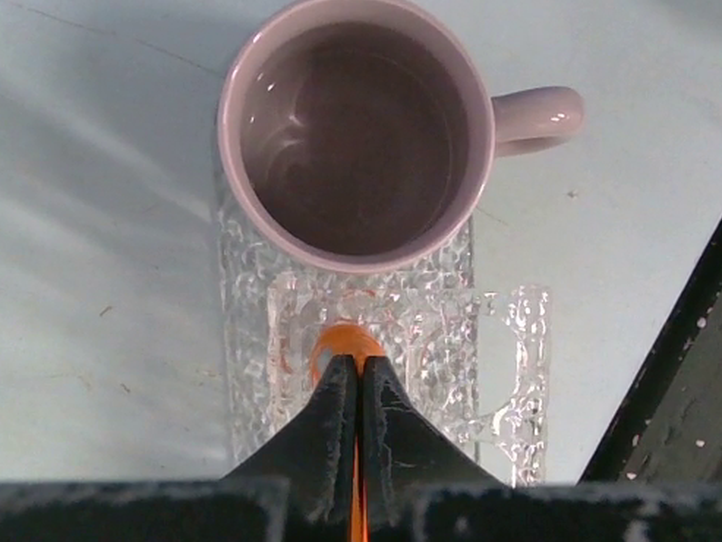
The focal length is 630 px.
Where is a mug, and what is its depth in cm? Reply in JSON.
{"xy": [365, 129], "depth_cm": 27.8}
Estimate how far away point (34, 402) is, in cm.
29.4
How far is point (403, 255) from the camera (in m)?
0.208
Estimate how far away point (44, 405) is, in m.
0.294
